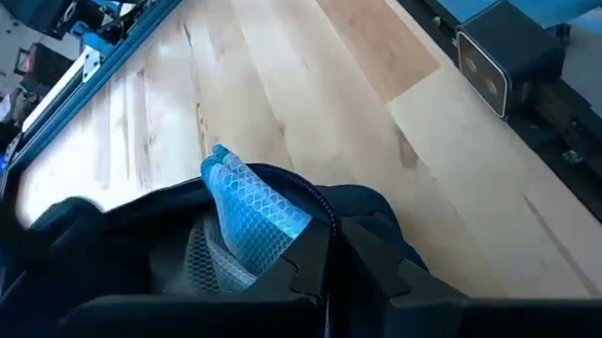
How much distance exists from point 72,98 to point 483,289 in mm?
689

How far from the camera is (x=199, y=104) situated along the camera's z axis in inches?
15.09

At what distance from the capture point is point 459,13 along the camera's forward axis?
0.233 m

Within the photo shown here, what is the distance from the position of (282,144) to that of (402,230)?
5.17 inches

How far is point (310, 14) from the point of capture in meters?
0.325

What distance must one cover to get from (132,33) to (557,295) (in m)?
0.610

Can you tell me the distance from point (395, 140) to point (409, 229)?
6.4cm

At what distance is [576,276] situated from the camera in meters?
0.152

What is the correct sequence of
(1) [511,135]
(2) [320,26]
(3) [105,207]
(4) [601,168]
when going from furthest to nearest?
(3) [105,207] > (2) [320,26] > (1) [511,135] > (4) [601,168]

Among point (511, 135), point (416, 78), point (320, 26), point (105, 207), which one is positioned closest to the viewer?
point (511, 135)

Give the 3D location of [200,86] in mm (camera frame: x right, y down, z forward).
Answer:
(-123, -101, 395)

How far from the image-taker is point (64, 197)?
0.512 metres

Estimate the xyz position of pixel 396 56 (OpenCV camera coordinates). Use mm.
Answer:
(75, -88, 250)

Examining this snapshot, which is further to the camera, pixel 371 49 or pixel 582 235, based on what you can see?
pixel 371 49

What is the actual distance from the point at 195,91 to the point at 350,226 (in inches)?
13.96

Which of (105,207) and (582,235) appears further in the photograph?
(105,207)

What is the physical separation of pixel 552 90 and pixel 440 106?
0.069 metres

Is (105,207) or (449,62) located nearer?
(449,62)

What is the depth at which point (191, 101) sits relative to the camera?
1.298 ft

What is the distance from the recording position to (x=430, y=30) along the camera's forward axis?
0.792ft

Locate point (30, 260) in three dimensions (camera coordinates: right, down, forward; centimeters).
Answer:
(-12.3, 4.1, 14.5)

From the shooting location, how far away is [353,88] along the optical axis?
26.3 cm

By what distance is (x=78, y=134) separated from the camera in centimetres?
56.7
